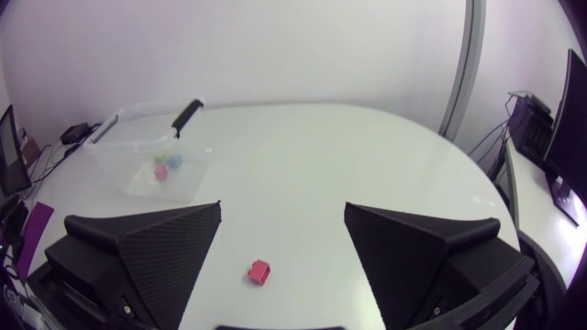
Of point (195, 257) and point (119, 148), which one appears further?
point (119, 148)

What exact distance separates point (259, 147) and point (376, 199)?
32.7 cm

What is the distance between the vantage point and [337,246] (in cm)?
33.0

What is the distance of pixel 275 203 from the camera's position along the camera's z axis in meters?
0.41

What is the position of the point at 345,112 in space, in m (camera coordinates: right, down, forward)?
(0.209, -0.147, 0.695)

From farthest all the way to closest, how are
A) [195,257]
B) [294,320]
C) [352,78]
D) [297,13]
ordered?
[352,78], [297,13], [294,320], [195,257]

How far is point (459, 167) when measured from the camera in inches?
17.69

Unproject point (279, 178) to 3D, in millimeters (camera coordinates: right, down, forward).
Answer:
(-13, 54, 467)

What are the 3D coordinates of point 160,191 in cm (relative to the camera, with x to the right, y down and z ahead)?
(-30.6, 9.0, 44.0)

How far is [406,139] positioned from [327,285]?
0.48 metres

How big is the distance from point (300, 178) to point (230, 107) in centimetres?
44.8

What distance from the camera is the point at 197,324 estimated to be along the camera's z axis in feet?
0.72

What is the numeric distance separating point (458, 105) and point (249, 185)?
26.94 inches

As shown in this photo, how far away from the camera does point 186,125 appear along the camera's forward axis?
0.37 meters

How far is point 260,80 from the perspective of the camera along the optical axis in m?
0.70

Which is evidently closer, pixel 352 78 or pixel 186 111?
pixel 186 111

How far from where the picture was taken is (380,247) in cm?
6.9

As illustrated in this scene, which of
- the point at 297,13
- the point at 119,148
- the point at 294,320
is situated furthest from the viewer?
the point at 297,13

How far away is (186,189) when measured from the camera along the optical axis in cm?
44.8

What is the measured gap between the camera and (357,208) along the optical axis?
9.0 centimetres

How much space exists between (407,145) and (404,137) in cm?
3.9

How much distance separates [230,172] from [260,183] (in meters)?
0.08

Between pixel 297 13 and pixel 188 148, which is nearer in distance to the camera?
pixel 188 148
